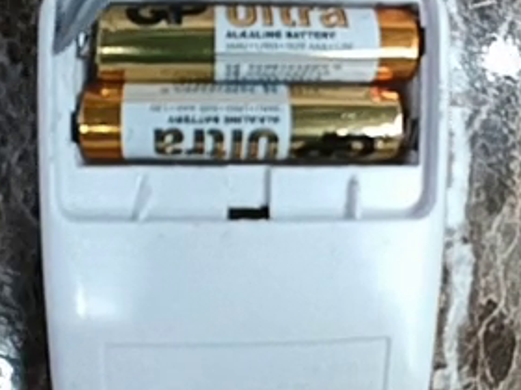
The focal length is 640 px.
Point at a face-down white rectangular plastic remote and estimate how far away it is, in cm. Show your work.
Pixel: (240, 312)
Endpoints: (43, 254), (441, 254)
Apparent span = 441 − 43 = 398 px
Physical span ≈ 5.2 cm
Distance from the camera = focal length × physical span / apparent span = 640 × 5.2 / 398 = 8.4 cm
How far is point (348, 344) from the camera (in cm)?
7.9
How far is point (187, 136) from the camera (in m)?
0.079
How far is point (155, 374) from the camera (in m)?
0.077
